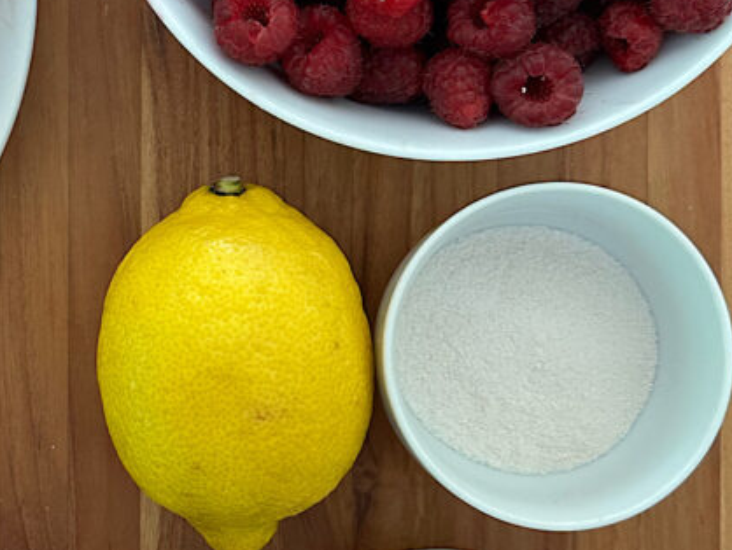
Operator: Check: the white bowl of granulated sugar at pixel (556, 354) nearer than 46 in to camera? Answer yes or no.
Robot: Yes
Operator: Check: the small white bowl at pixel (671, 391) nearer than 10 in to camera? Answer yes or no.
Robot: No
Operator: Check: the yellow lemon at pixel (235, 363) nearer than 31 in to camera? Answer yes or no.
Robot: Yes
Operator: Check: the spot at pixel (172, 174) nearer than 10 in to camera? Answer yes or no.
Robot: No
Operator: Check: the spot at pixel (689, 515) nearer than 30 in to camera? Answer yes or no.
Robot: Yes
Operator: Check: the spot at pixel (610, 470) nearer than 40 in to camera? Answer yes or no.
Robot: Yes
